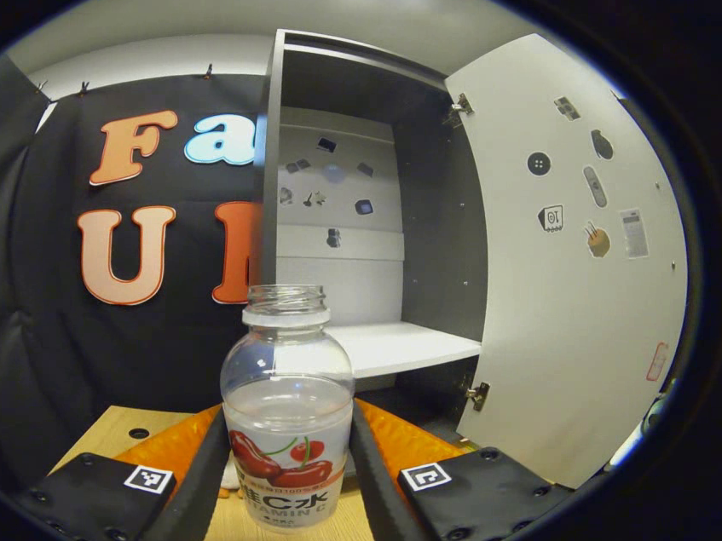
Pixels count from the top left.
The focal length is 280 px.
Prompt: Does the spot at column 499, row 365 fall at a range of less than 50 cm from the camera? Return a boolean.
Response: True

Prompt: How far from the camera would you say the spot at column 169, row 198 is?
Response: 58.2 cm

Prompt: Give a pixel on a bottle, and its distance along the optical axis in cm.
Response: column 288, row 415, 9.2 cm

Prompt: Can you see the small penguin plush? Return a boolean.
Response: False

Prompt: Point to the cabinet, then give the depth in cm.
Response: column 356, row 228, 62.9 cm

